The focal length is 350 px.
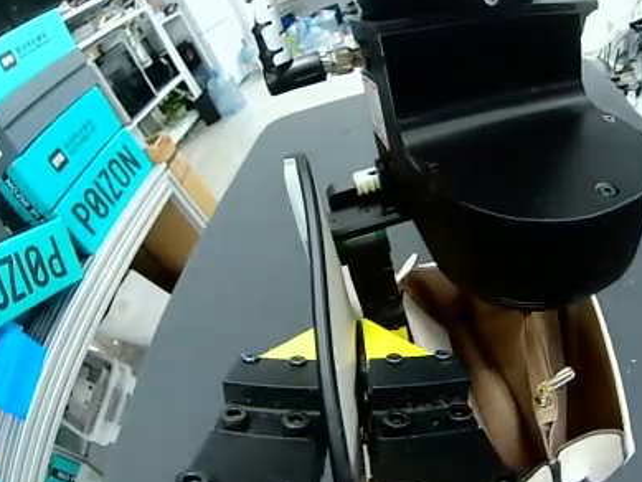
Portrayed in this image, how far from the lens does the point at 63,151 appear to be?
679 millimetres

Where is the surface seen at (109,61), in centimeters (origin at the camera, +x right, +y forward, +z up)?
(-211.3, 262.5, 165.2)

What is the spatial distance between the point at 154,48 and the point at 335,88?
2.148 meters

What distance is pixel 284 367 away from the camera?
0.295 feet

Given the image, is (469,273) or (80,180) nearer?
(469,273)

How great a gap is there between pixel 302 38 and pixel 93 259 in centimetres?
361.3

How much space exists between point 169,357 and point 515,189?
0.450m

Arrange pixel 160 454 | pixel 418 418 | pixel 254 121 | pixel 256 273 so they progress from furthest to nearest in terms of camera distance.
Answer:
pixel 254 121
pixel 256 273
pixel 160 454
pixel 418 418

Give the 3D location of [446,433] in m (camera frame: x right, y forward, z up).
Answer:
(0.027, 0.066, -0.044)

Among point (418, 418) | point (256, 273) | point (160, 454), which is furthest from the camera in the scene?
point (256, 273)

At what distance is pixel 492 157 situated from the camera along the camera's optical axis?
0.268 ft

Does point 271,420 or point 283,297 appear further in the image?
point 283,297

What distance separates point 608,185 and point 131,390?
1273 millimetres

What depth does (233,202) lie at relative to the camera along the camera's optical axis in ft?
1.940

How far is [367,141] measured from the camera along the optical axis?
0.544m

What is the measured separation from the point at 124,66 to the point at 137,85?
0.822ft

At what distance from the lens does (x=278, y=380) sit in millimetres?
84

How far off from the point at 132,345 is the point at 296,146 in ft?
3.500

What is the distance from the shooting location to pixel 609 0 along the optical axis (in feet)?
6.404

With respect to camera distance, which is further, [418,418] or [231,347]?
[231,347]

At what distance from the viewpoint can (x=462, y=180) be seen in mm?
80

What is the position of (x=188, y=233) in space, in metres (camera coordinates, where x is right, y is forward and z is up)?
(-0.456, 1.149, 0.017)

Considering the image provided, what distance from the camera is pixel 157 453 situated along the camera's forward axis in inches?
12.49
